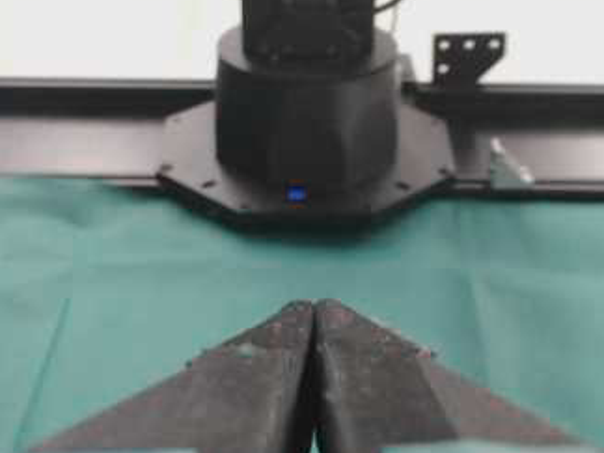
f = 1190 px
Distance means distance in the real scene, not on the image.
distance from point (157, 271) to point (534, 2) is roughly 264.7 centimeters
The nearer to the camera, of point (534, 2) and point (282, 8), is point (282, 8).
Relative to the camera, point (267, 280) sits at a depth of 70.5 centimeters.
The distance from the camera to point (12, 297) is 68.9 centimeters.
